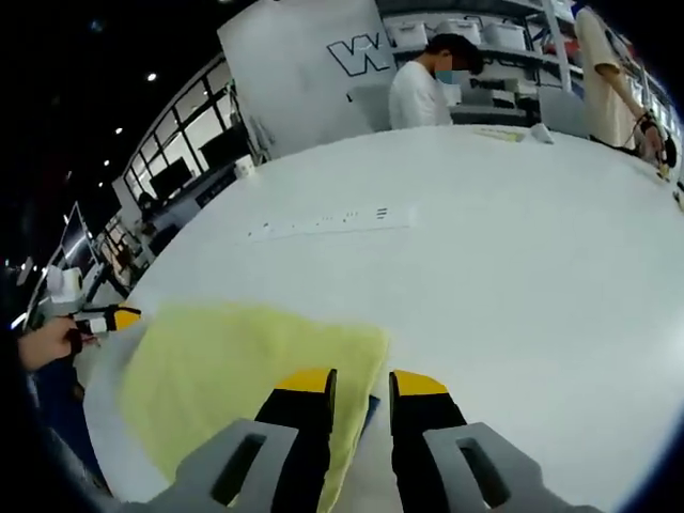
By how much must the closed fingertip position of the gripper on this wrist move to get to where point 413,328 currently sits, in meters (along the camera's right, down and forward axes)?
(0.037, -0.008, 0.038)

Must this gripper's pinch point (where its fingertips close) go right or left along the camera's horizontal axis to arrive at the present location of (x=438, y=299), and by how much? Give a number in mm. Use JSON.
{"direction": "right", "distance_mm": 62}

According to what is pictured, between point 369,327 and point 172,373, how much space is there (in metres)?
0.231

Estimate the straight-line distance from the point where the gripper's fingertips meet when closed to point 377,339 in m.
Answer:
0.034

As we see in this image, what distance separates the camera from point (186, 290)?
0.309 m

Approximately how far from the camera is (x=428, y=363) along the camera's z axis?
141 millimetres

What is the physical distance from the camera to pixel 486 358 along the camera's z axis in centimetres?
12.8

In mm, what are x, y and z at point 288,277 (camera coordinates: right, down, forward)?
(-72, 12, 254)

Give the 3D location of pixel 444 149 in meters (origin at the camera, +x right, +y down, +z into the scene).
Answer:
(0.222, -0.279, 0.451)

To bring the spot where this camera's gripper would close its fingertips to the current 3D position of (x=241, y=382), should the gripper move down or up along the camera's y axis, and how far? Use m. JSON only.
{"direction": "down", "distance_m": 0.042}

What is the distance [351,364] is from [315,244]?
176 mm

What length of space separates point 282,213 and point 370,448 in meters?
0.385

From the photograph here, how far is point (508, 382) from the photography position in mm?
110

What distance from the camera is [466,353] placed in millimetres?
137

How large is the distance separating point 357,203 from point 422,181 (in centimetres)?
11.8

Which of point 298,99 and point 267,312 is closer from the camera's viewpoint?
point 267,312

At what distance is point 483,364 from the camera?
12.6cm

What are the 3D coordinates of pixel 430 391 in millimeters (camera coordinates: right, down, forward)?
(33, 52, 79)

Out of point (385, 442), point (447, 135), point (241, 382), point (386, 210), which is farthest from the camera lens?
point (447, 135)

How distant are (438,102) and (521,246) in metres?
0.916

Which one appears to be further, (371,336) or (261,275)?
(261,275)

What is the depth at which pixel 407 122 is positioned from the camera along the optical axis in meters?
0.829

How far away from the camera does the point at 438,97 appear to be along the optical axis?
28.95 inches

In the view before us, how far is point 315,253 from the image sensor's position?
272 millimetres

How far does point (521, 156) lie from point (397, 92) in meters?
0.745

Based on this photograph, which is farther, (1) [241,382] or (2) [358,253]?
(2) [358,253]

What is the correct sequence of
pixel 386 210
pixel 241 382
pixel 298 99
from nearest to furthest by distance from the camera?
1. pixel 241 382
2. pixel 386 210
3. pixel 298 99
